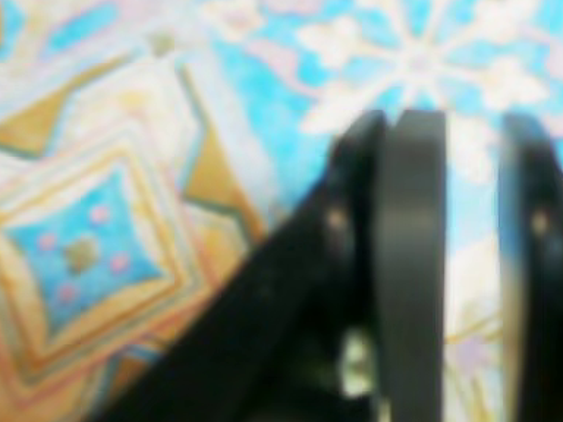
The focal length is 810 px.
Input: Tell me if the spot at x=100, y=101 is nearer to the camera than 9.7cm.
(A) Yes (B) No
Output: B
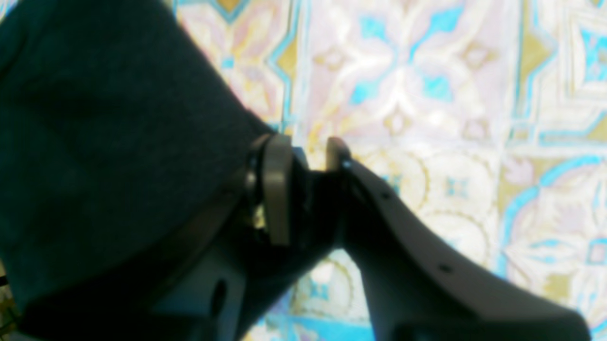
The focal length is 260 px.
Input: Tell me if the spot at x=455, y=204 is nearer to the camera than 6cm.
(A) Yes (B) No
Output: B
